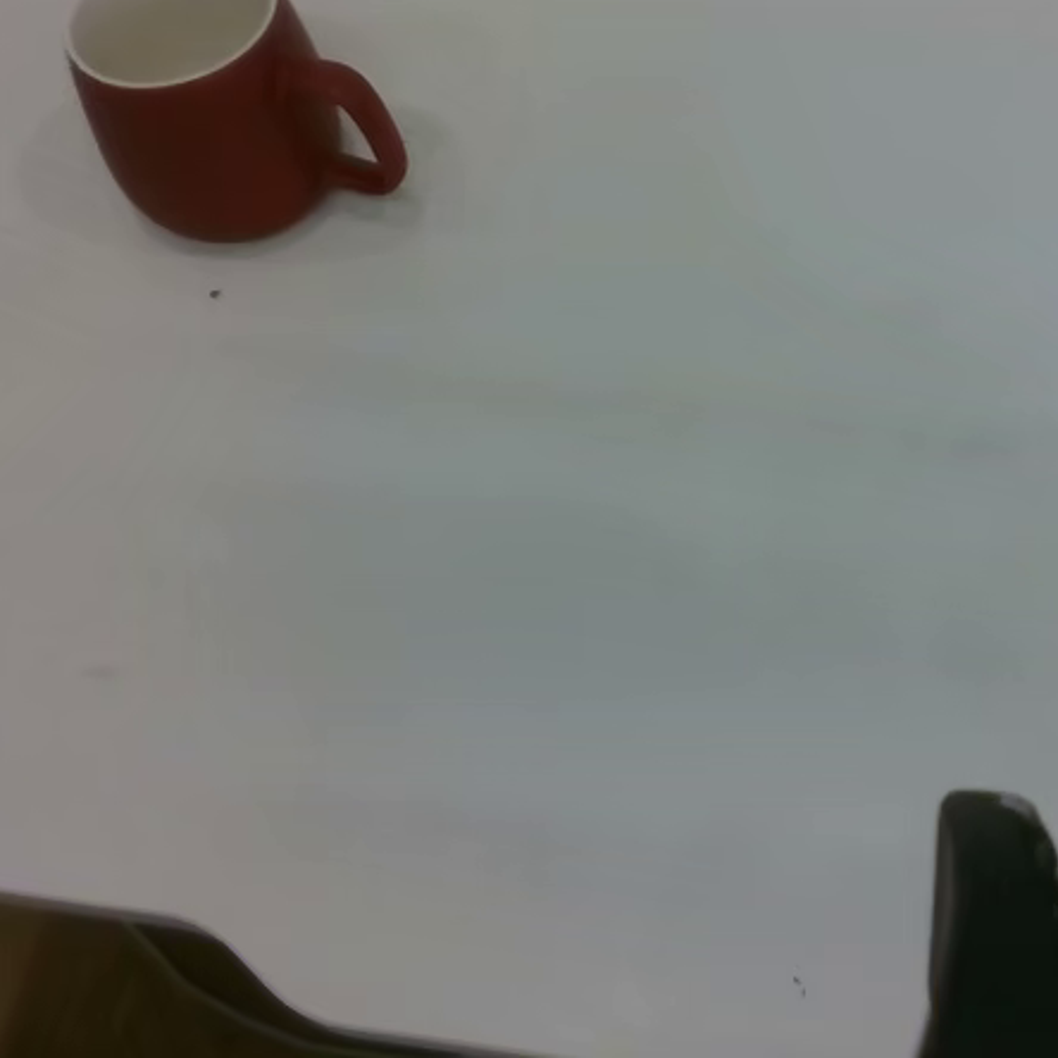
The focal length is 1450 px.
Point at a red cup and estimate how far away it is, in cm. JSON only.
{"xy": [210, 94], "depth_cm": 52.5}
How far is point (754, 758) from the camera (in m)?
0.488
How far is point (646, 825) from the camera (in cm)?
47.9
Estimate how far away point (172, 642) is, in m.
0.518
